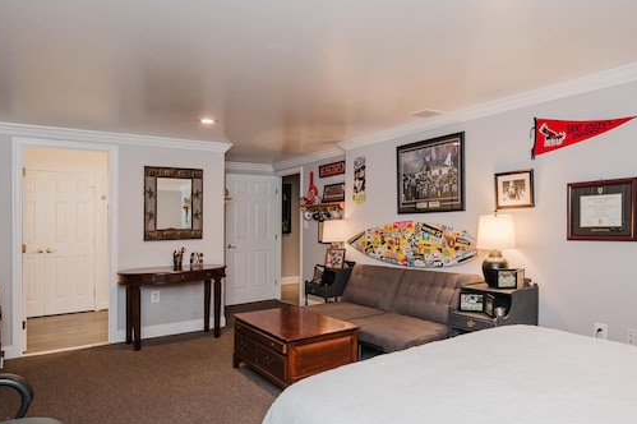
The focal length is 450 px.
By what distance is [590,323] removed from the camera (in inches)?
116

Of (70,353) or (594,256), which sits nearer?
(594,256)

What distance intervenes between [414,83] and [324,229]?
8.97ft

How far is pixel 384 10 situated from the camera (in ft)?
6.89

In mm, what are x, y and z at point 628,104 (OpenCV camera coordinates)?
(2029, -706, 2773)

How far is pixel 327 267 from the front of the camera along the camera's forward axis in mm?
5362

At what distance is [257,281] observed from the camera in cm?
710

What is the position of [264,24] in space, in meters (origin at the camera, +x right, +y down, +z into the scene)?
(-0.26, -0.94, 2.28)

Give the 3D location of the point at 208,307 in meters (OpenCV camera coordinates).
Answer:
(-1.26, 1.11, 5.28)

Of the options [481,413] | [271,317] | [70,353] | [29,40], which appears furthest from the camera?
[70,353]

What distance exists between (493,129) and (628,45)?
1.31 metres

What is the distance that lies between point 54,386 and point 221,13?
10.6 feet

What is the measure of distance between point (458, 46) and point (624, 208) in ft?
5.04

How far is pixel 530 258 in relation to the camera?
3367mm

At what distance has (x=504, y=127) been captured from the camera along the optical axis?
357 cm

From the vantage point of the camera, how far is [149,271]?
4.91m

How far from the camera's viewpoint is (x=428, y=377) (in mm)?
1595

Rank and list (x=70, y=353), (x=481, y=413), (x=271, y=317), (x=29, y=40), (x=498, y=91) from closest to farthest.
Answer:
(x=481, y=413) → (x=29, y=40) → (x=498, y=91) → (x=271, y=317) → (x=70, y=353)

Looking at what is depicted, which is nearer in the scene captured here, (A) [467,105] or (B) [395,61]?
(B) [395,61]

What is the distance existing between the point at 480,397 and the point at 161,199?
15.2 feet

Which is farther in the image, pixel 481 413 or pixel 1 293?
pixel 1 293

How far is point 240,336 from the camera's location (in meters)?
3.99

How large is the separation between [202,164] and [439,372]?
449cm
